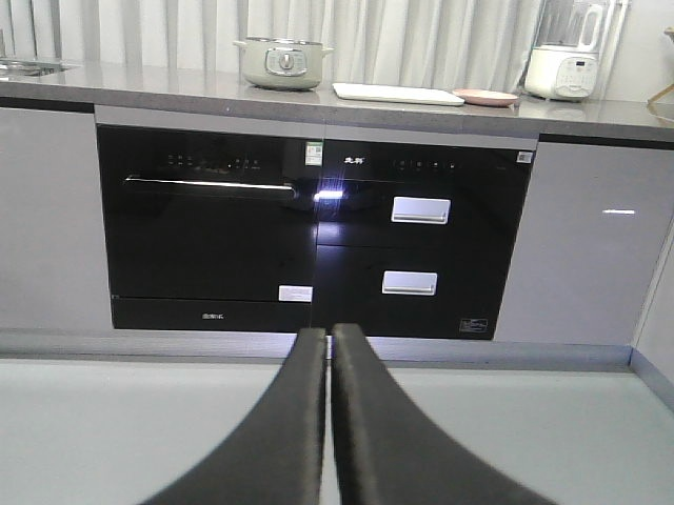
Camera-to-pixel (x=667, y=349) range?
1.56 metres.

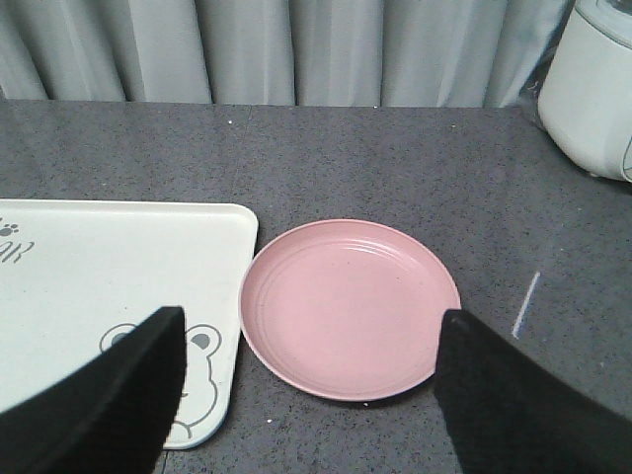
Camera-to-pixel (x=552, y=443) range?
0.07 metres.

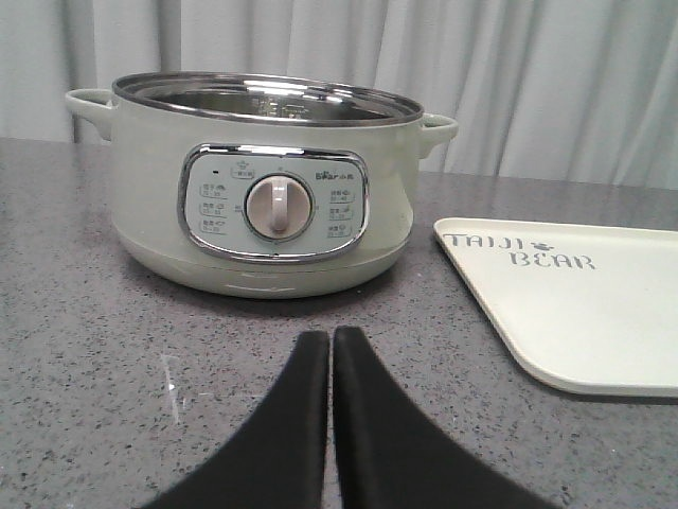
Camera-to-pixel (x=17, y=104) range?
0.73 metres.

